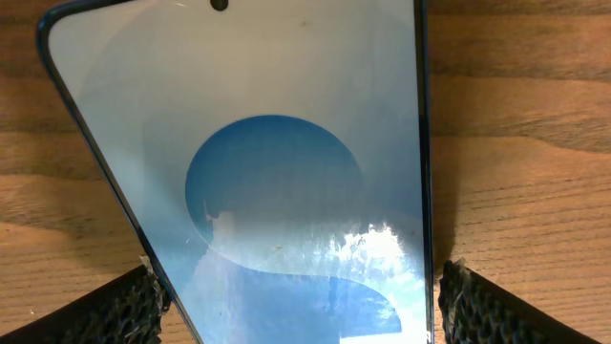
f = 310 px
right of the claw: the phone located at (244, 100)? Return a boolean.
false
